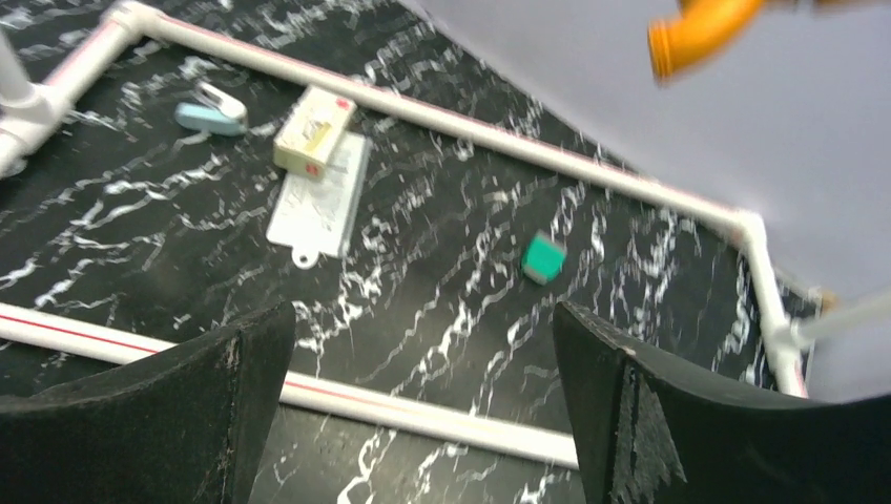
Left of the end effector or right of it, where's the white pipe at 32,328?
Left.
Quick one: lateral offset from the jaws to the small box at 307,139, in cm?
13.6 cm left.
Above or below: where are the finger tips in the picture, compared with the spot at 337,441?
Above.
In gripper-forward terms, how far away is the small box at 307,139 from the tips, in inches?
12.9 in.
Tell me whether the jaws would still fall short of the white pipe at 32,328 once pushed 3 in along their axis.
Yes.
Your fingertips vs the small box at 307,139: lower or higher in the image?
Lower.
